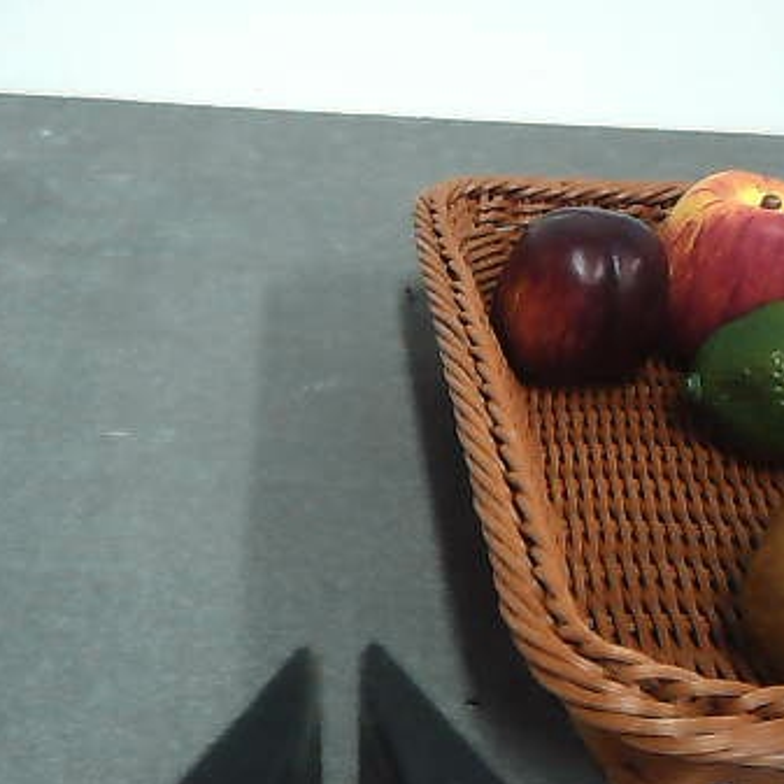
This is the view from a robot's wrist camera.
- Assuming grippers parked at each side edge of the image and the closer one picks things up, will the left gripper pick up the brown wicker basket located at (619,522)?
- No
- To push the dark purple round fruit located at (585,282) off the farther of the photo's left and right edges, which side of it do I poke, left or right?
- Right
